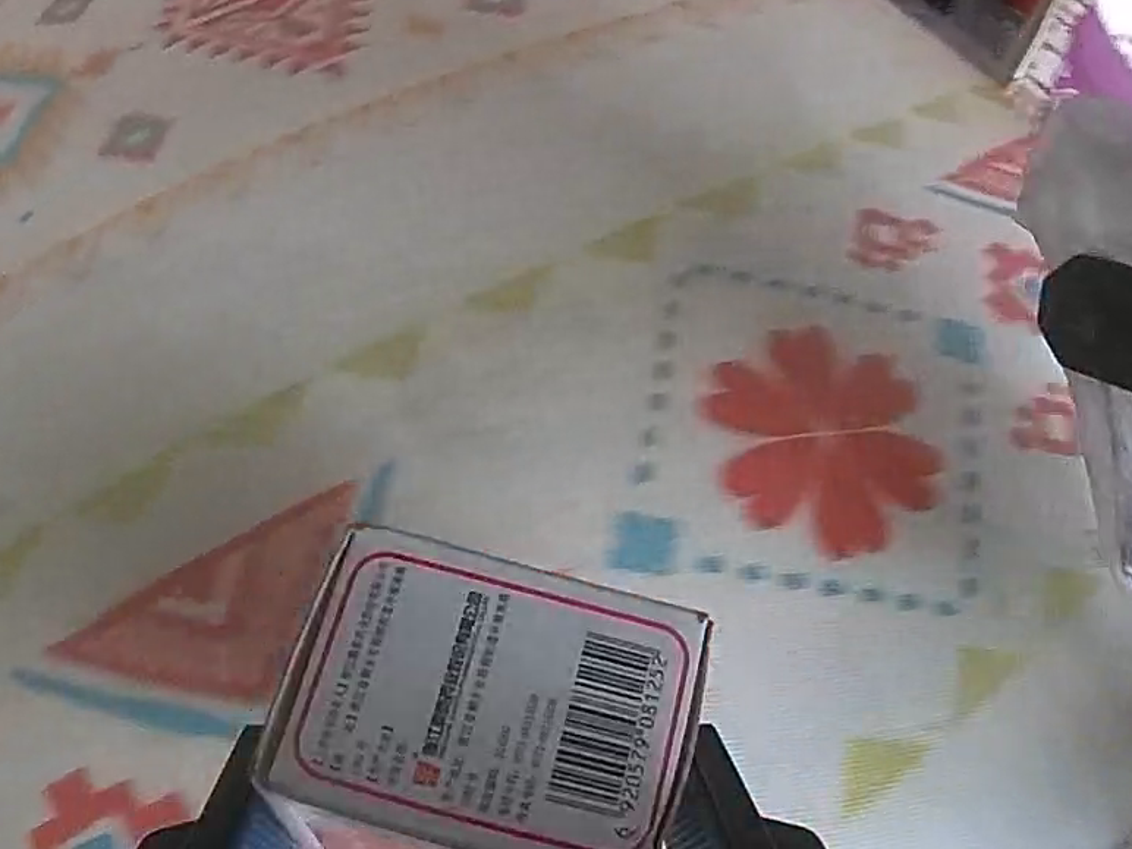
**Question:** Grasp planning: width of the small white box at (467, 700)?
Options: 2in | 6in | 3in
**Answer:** 2in

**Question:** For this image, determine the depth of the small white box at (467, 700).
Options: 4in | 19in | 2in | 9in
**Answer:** 4in

